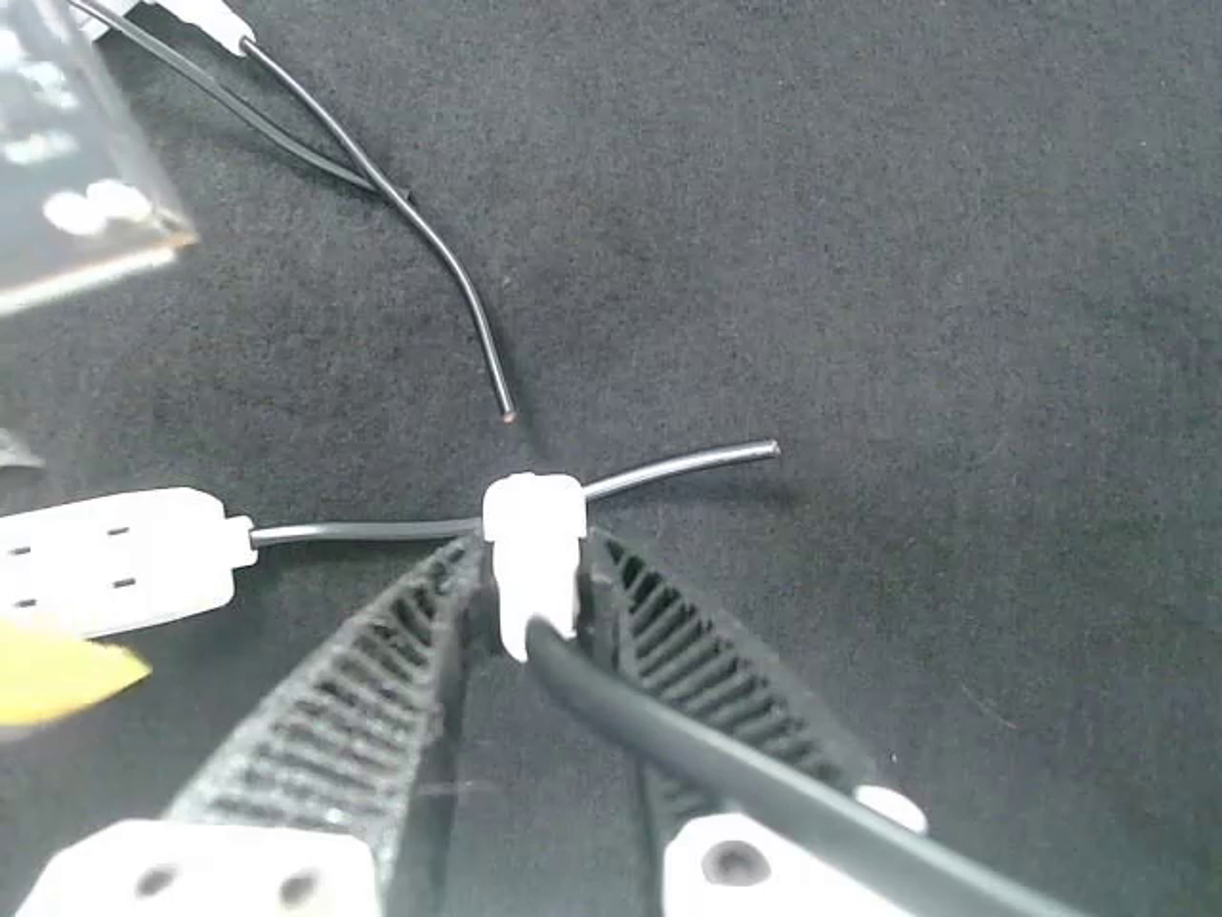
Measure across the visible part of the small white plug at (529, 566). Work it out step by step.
Physical size: about 1.2 cm
Endpoints: (493, 565), (577, 569)
Size in the image = sqrt((577 - 493)^2 + (569 - 565)^2) = 84 px
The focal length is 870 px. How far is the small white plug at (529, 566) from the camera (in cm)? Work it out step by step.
Depth = focal length * physical size / size in the image = 870 * 1.2 / 84 = 12.4 cm
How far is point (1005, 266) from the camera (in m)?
0.229
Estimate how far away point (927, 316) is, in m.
0.226
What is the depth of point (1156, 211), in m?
0.232
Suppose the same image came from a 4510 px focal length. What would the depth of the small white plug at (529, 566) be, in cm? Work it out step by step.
Depth = focal length * physical size / size in the image = 4510 * 1.2 / 84 = 64.4 cm
